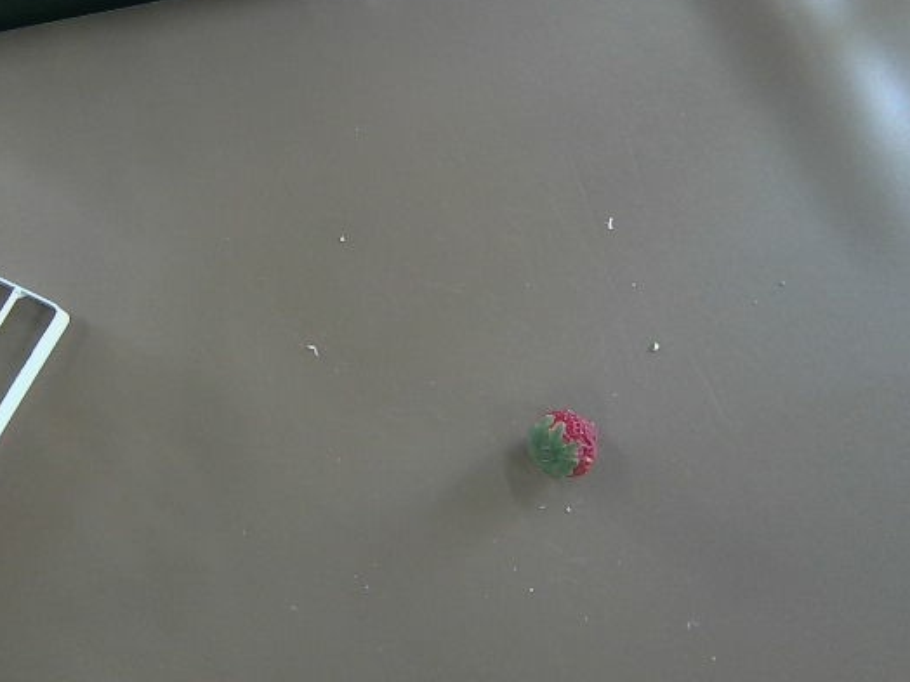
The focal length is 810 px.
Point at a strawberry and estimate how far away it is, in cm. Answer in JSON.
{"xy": [565, 438], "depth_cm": 37.5}
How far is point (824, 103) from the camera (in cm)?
47.1
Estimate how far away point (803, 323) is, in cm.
42.6
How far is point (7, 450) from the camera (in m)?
0.40
